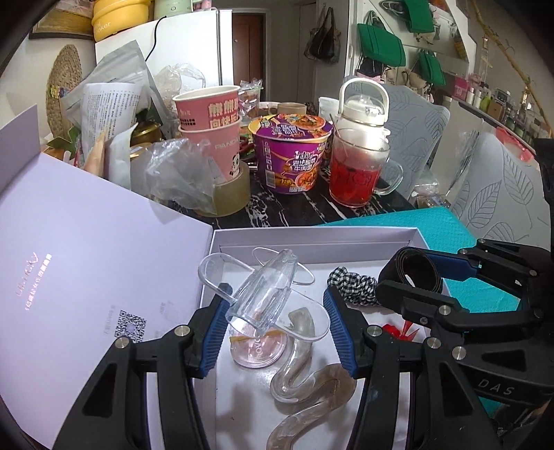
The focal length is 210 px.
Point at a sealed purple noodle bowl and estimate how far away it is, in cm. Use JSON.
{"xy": [291, 152], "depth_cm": 28.3}
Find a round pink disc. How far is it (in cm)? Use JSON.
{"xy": [258, 349], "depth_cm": 16.2}
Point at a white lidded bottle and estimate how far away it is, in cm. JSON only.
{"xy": [364, 107], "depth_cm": 28.7}
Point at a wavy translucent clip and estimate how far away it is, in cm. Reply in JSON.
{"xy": [308, 387], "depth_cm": 11.9}
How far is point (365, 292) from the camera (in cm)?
18.0
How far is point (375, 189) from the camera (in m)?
0.32
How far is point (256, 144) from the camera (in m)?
0.30
